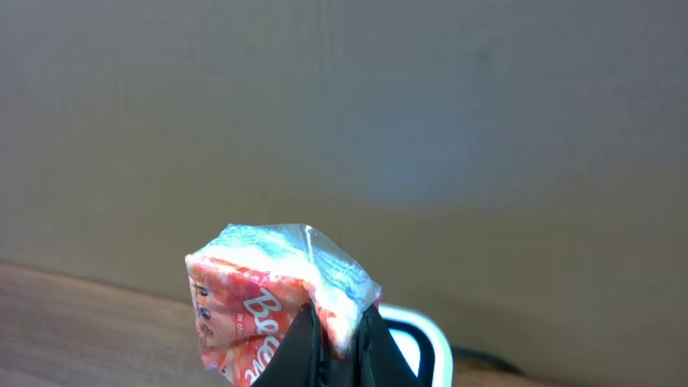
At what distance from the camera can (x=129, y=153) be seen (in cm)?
27.0

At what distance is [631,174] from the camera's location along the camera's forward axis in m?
0.161

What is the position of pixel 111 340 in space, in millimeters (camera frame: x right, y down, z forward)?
(-198, 127, 298)

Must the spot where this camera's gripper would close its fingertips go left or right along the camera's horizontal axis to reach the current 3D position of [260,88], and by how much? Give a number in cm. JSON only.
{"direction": "left", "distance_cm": 4.7}

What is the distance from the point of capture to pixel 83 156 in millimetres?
291

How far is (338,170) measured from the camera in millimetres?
214

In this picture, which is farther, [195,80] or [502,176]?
[195,80]

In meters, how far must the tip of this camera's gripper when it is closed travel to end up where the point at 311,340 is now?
0.024

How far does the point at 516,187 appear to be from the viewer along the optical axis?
18.1 centimetres

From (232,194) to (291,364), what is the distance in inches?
8.05

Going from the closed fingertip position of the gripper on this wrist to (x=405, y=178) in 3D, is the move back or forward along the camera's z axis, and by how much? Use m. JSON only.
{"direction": "forward", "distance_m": 0.106}

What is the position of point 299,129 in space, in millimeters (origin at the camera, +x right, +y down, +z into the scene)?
(-25, -38, 210)

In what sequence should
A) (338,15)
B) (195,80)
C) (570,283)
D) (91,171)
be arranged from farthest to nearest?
(91,171)
(195,80)
(570,283)
(338,15)

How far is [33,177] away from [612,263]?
0.464 meters

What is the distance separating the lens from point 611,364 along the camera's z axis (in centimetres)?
20.8

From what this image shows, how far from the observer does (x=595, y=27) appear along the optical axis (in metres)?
0.142

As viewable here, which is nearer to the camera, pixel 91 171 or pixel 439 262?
pixel 439 262

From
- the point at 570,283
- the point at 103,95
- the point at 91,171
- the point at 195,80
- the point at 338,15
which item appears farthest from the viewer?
the point at 91,171

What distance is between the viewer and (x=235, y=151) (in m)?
0.234

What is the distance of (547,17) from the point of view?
0.479ft

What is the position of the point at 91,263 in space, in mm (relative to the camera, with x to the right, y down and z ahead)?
(-261, 75, 362)

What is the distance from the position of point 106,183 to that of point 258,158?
0.161 metres

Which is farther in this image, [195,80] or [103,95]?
[103,95]

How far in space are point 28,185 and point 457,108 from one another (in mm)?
401

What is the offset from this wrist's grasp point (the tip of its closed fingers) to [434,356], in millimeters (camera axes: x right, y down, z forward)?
(42, 38, 60)

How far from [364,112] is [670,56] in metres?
0.130

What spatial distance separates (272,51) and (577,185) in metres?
0.174
